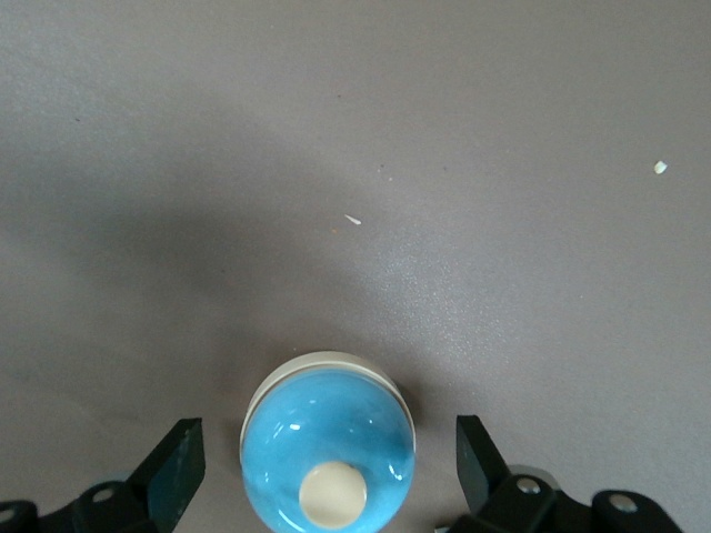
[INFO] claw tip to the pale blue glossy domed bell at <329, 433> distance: 36 mm.
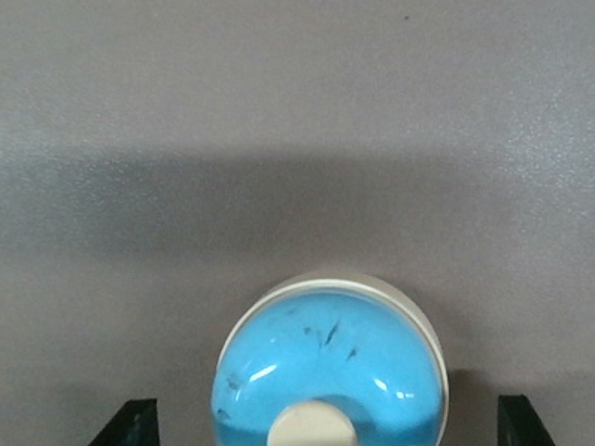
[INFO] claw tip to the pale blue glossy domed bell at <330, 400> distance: 39 mm.
